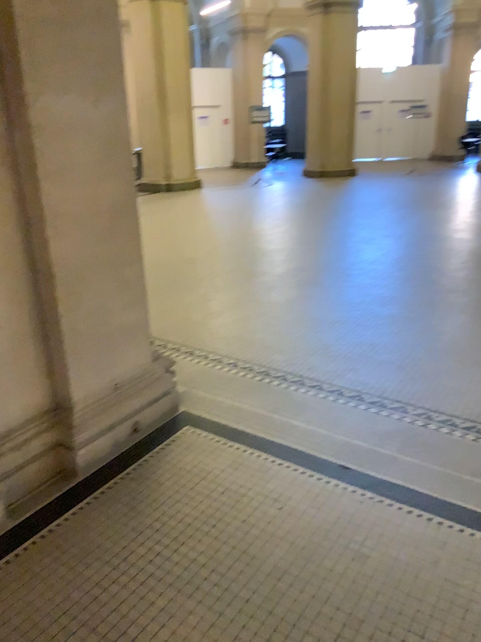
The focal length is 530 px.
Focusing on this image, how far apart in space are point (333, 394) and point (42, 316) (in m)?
1.73

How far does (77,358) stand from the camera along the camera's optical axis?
2.50 metres

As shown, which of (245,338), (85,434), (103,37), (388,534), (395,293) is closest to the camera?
(388,534)

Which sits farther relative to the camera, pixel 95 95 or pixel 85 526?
pixel 95 95

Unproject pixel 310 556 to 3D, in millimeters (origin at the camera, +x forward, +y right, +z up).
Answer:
(1984, 265, -904)

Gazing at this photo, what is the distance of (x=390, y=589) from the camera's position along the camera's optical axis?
184cm

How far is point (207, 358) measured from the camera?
146 inches

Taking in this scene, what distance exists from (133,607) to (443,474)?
1.46 metres

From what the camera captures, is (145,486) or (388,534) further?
(145,486)

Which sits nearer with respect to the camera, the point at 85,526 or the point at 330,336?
the point at 85,526

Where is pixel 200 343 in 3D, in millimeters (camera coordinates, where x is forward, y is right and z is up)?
(3934, -288, -219)

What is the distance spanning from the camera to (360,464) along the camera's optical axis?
2525 millimetres

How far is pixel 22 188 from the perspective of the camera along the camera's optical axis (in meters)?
2.17

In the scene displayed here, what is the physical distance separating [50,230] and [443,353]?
269 centimetres

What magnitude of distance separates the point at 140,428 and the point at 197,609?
1.12 metres

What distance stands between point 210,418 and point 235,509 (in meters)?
0.78

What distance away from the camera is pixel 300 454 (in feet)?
8.59

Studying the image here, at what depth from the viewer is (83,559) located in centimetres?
200

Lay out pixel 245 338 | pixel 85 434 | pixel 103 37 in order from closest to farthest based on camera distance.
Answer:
pixel 103 37 → pixel 85 434 → pixel 245 338

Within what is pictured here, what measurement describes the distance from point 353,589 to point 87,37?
7.81 ft

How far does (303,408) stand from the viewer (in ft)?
9.98

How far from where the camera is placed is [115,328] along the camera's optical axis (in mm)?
2676

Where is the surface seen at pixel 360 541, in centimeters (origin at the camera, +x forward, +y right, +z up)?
(205, 47, -88)
